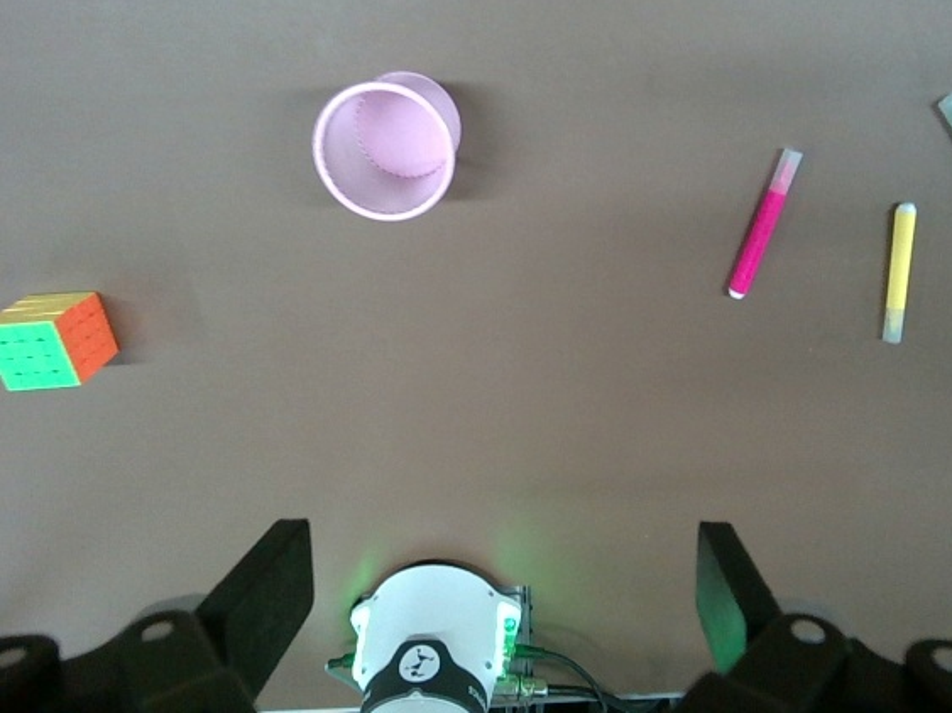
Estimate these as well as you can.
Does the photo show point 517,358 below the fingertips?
no
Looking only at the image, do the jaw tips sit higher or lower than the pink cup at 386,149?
lower
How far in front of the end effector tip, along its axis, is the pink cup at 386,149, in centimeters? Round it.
36 centimeters
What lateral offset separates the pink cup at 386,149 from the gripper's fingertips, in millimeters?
left by 115 millimeters
